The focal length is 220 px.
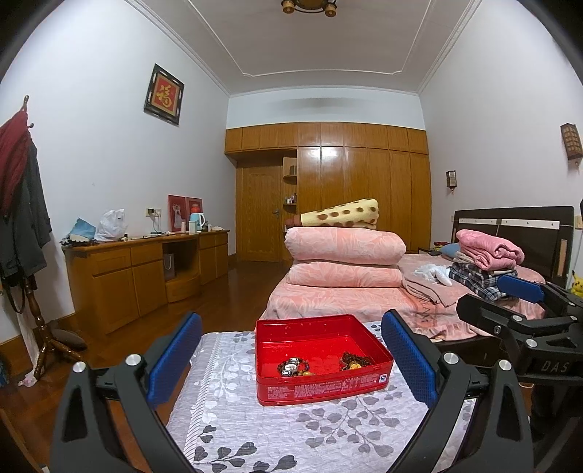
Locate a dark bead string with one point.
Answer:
(354, 361)

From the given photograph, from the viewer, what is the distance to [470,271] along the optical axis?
100.1 cm

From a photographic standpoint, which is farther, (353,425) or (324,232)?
(324,232)

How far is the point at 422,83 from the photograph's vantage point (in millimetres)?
2598

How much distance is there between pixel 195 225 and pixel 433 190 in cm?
360.9

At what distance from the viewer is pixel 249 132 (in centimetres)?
353.9

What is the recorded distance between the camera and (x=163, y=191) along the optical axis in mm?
2229

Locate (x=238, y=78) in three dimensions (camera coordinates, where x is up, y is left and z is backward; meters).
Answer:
(2.910, 0.907, -2.963)

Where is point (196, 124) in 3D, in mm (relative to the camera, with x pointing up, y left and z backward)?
(1786, 1379, -2686)

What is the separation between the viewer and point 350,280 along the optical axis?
113.0 centimetres

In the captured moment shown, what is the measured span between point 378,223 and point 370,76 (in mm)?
2572

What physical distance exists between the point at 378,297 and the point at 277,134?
10.995 ft

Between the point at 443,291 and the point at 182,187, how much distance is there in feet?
9.615

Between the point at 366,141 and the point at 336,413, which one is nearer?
the point at 336,413

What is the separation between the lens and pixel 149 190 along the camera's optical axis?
1.998 metres

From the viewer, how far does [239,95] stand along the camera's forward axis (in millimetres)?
3497

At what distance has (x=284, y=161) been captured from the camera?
12.226 ft

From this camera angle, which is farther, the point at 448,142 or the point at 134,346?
the point at 448,142

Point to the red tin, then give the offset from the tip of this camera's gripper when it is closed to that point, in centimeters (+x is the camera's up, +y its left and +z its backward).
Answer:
[321, 391], offset (-20.6, -5.0, -18.7)

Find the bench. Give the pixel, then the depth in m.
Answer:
(233, 429), 0.246 m

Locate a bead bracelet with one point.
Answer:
[304, 365]
